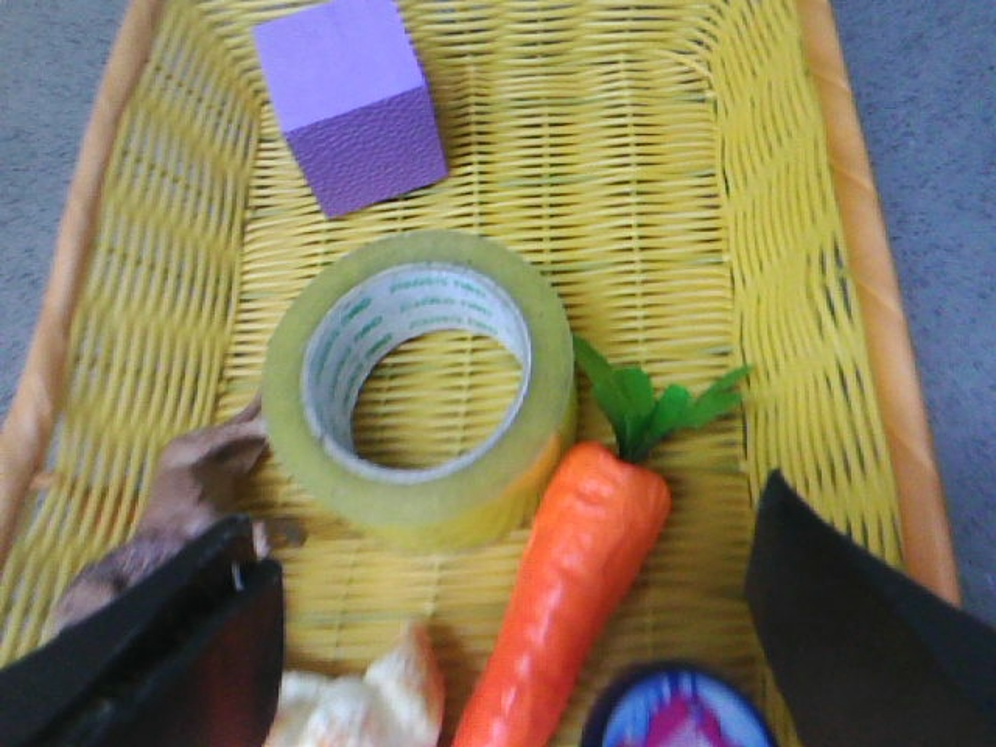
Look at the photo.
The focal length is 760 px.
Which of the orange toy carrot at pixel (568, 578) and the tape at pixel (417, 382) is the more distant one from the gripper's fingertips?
tape
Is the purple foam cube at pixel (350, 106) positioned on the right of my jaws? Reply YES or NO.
NO
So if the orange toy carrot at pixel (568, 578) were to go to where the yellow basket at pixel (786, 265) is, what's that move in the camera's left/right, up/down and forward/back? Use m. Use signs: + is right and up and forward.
(+0.083, +0.104, +0.037)
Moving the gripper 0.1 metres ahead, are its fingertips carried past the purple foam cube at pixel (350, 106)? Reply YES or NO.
NO
